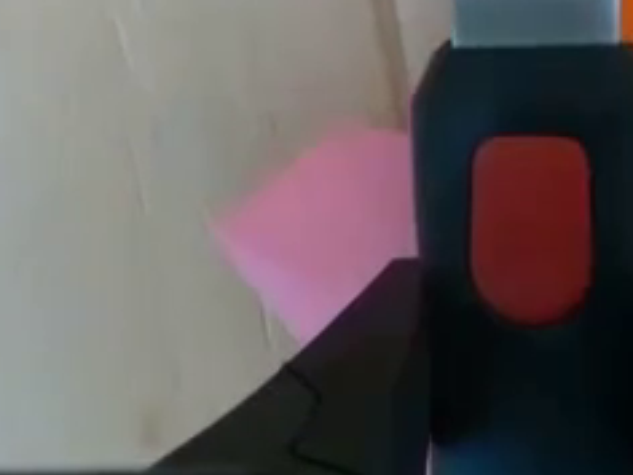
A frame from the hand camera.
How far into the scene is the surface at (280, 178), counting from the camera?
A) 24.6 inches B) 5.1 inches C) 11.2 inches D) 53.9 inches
B)
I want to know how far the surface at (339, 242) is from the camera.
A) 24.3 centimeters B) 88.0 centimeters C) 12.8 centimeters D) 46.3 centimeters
C)
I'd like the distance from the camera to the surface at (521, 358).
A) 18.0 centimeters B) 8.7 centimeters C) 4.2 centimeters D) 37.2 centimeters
B)
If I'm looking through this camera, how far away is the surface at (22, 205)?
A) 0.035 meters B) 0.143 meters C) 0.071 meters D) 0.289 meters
B)
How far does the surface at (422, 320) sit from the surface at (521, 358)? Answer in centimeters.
1.1 centimeters.
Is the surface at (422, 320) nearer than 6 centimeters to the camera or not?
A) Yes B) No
B)
